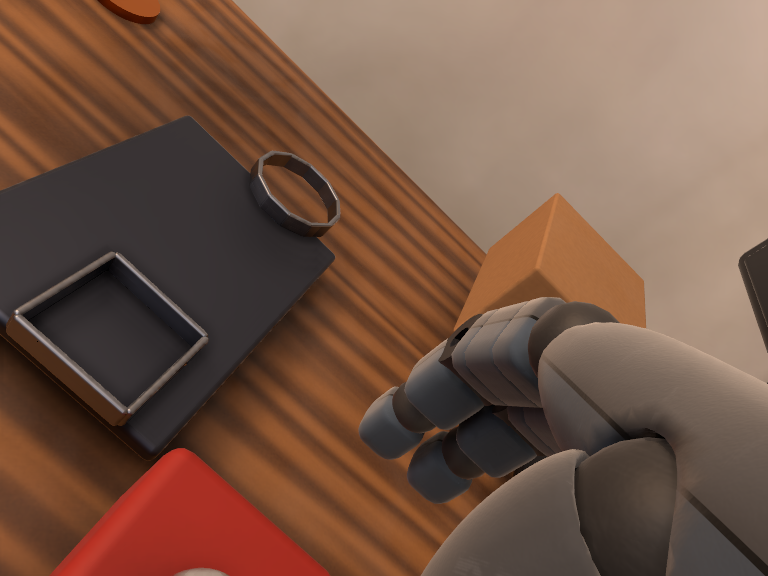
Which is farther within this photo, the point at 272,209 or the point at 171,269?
the point at 272,209

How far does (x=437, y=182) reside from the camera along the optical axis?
954mm

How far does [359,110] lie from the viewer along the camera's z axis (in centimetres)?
94.1

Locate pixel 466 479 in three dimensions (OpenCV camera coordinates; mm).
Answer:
(23, 53, 173)

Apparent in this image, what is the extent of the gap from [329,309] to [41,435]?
22.6 cm

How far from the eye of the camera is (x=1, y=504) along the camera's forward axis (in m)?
0.27

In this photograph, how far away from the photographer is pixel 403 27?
0.86 metres

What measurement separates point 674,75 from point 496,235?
0.32 meters

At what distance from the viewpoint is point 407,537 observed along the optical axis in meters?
0.40

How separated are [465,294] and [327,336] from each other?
21.0 cm

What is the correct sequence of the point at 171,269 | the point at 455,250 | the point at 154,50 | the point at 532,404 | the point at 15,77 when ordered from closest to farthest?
the point at 532,404, the point at 171,269, the point at 15,77, the point at 154,50, the point at 455,250

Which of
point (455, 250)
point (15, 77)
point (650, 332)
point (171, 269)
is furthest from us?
point (455, 250)

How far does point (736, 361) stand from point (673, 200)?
0.27m

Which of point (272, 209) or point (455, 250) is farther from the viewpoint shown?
point (455, 250)

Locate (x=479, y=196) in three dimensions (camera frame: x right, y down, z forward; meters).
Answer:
(0.144, -0.138, 0.943)

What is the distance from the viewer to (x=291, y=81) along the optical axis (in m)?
0.65

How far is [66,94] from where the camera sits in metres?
0.43

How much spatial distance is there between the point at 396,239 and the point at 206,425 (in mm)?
301

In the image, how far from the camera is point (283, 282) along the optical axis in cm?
41.3

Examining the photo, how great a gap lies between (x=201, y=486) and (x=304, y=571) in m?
0.05

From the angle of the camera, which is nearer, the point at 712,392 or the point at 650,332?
the point at 712,392

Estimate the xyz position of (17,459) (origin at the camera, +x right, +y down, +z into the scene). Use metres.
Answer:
(-0.164, 0.077, 0.280)

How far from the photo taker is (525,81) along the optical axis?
84.5 centimetres
